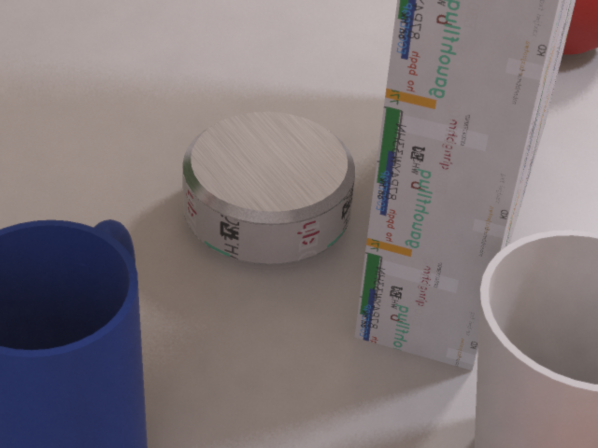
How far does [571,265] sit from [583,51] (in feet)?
0.899

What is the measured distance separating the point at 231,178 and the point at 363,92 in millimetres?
146

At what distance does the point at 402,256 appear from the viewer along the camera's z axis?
1.628 feet

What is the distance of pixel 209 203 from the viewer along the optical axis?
55.4 centimetres

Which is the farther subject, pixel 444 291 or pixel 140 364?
pixel 444 291

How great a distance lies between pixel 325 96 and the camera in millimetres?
676

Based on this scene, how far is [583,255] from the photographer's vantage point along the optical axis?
0.463 m

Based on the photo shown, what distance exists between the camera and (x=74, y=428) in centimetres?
40.6

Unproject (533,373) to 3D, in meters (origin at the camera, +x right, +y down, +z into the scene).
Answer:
(0.082, 0.052, 0.407)

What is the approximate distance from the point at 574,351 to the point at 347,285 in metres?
0.121

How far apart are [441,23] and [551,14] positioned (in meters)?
0.039

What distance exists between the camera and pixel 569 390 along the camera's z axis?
1.324 feet

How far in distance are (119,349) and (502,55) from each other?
169 millimetres

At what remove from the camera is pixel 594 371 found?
1.604 ft

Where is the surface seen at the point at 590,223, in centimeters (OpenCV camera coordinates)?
(15.1, 0.0, 60.7)

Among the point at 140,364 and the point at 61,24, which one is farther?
the point at 61,24

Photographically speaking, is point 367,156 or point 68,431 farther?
point 367,156

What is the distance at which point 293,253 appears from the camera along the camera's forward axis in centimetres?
56.4

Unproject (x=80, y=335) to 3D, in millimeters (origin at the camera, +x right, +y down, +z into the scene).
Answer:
(-86, 44, 462)

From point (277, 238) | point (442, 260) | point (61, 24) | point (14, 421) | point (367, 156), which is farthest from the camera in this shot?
point (61, 24)

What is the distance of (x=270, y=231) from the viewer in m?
0.551

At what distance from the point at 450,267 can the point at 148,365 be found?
0.462 ft

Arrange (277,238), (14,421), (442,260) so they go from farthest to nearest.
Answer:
1. (277,238)
2. (442,260)
3. (14,421)
